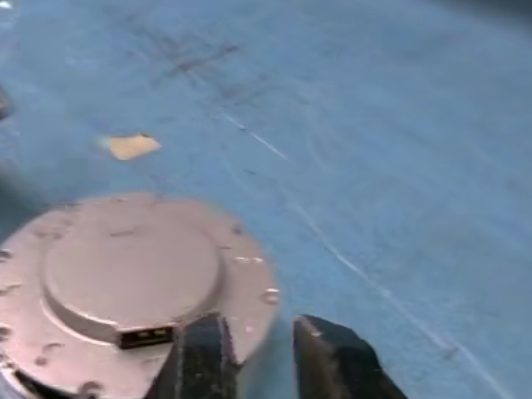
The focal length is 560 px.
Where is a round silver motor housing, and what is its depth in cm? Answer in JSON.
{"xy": [92, 286], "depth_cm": 17.2}
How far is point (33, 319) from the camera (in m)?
0.172
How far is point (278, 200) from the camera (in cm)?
26.8
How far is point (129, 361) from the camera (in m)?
0.160
